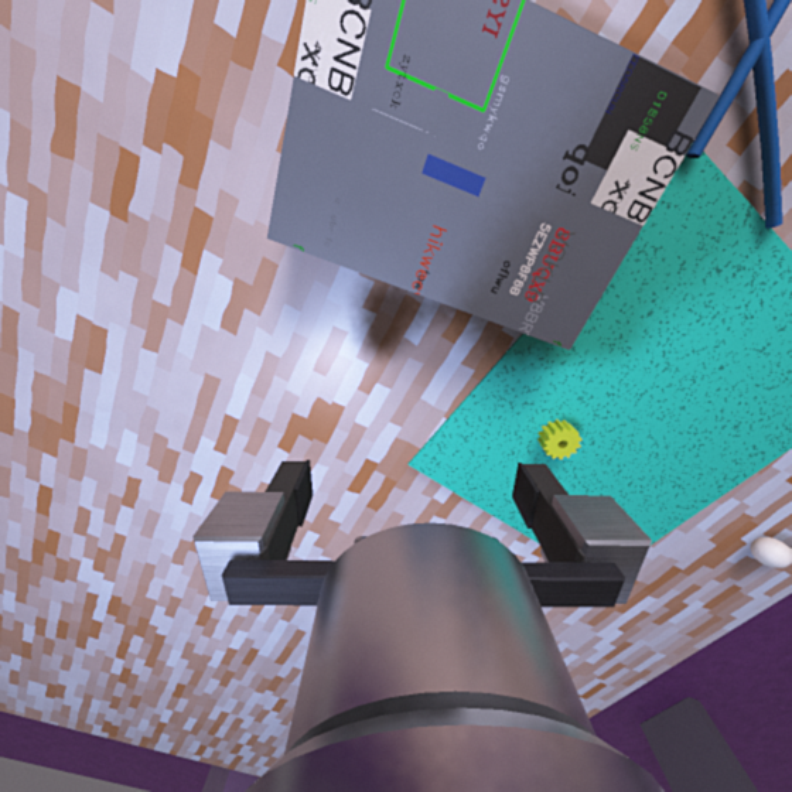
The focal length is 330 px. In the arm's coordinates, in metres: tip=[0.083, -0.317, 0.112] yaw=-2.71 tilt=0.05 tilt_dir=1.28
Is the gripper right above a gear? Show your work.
Gear: at (559, 439)
Where the gripper would land: (410, 386)
Offset right in the image: about 0.106 m
Offset up in the image: about -0.031 m
Image right, in the arm's axes = (cos(yaw), sin(yaw)) = (cos(-2.71), sin(-2.71)) = (-0.908, -0.418)
Image up, in the arm's axes = (-sin(yaw), cos(yaw)) = (0.418, -0.908)
Move = offset right * image right + offset up * image up = 0.106 * (-0.908, -0.418) + (-0.031) * (0.418, -0.908) = (-0.109, -0.016) m
Goal = tip + move = (0.083, -0.317) + (-0.109, -0.016) = (-0.026, -0.333) m
Length of the move = sqrt((-0.109)^2 + (-0.016)^2) = 0.110 m
Lined up (within 0.02 m)? 0.110 >= 0.02, so no
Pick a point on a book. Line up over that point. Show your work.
Book: at (477, 153)
Where the gripper would land: (410, 386)
Offset right in the image: about 0.027 m
Offset up in the image: about 0.132 m
Image right, in the arm's axes = (cos(yaw), sin(yaw)) = (cos(-2.71), sin(-2.71)) = (-0.908, -0.418)
Image up, in the arm's axes = (-sin(yaw), cos(yaw)) = (0.418, -0.908)
Move = offset right * image right + offset up * image up = 0.027 * (-0.908, -0.418) + 0.132 * (0.418, -0.908) = (0.031, -0.131) m
Goal = tip + move = (0.083, -0.317) + (0.031, -0.131) = (0.114, -0.448) m
Length of the move = sqrt(0.031^2 + (-0.131)^2) = 0.135 m
Lined up before the move (within 0.02 m)? 0.135 >= 0.02, so no
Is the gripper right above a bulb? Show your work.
Bulb: at (771, 552)
Where the gripper would land: (410, 386)
Offset right in the image: about 0.301 m
Offset up in the image: about -0.132 m
Image right, in the arm's axes = (cos(yaw), sin(yaw)) = (cos(-2.71), sin(-2.71)) = (-0.908, -0.418)
Image up, in the arm's axes = (-sin(yaw), cos(yaw)) = (0.418, -0.908)
Move = offset right * image right + offset up * image up = 0.301 * (-0.908, -0.418) + (-0.132) * (0.418, -0.908) = (-0.328, -0.006) m
Goal = tip + move = (0.083, -0.317) + (-0.328, -0.006) = (-0.245, -0.323) m
Length of the move = sqrt((-0.328)^2 + (-0.006)^2) = 0.328 m
Lined up (within 0.02 m)? 0.328 >= 0.02, so no
